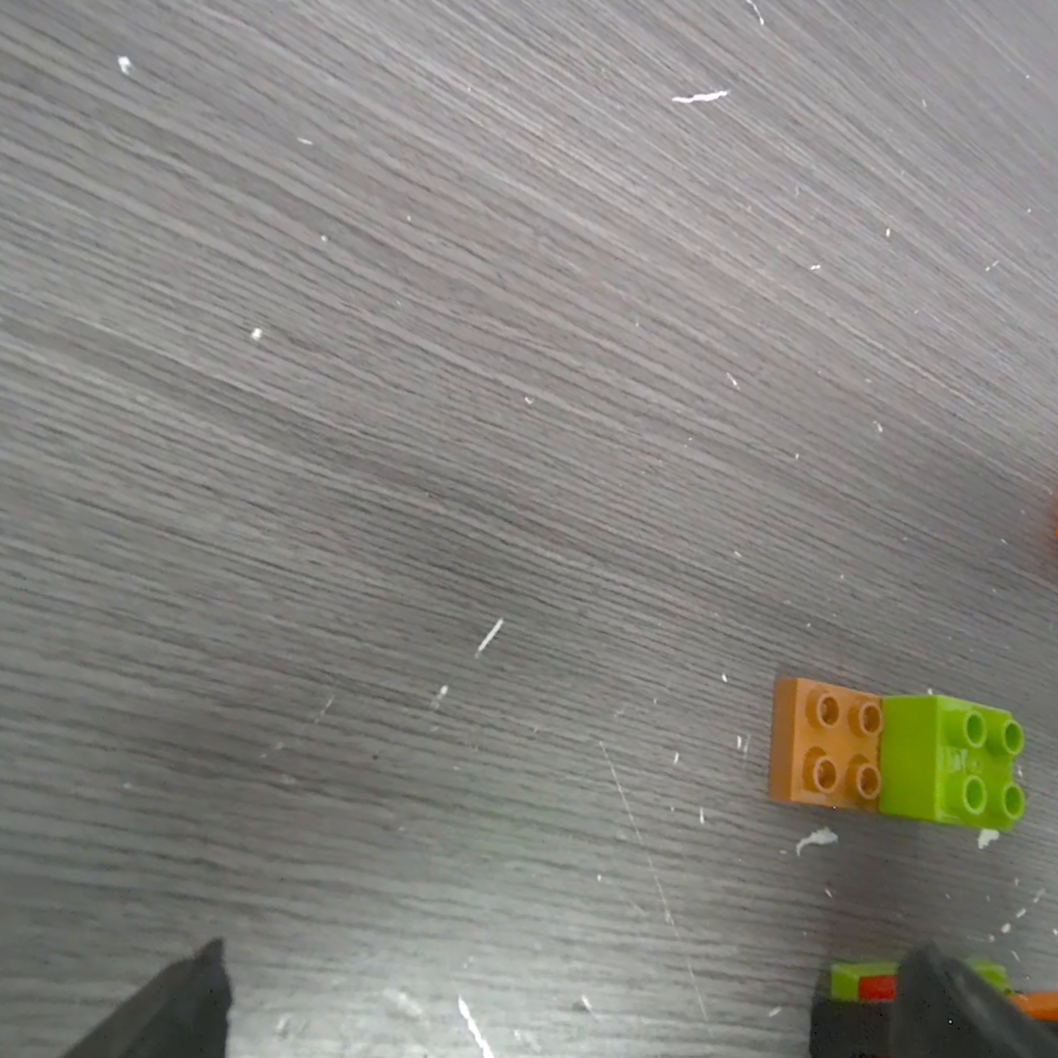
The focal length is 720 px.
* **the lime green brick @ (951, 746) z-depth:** 20cm.
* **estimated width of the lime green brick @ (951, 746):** 4cm.
